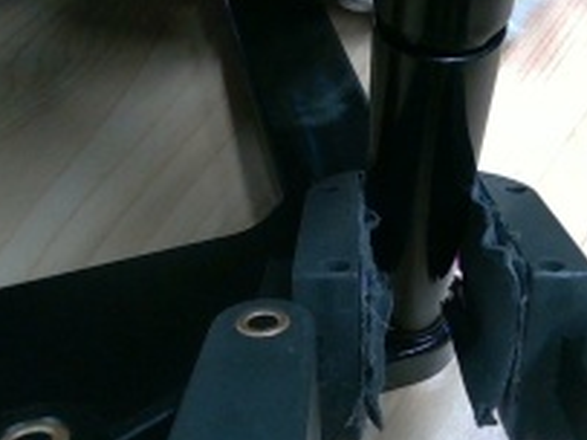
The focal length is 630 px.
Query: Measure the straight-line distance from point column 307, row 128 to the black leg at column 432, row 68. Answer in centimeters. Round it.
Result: around 8 cm
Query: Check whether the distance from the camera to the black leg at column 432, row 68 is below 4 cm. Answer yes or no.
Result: no
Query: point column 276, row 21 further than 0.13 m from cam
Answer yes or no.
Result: yes
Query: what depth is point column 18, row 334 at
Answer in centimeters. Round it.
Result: around 11 cm
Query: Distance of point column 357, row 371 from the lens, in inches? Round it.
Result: around 3 in
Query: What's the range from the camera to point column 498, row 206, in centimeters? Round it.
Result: around 9 cm
